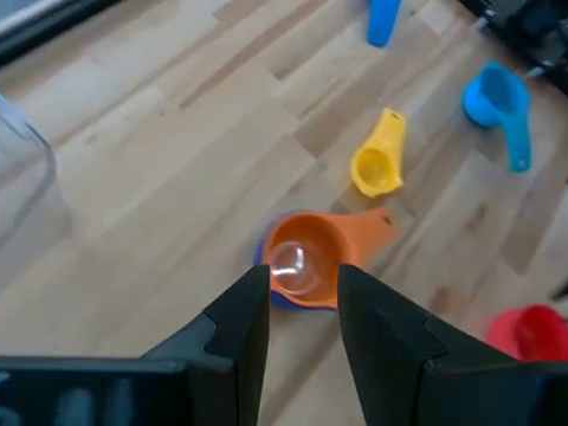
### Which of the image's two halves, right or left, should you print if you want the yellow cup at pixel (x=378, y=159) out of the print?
left

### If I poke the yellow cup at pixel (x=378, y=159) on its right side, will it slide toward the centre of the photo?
yes

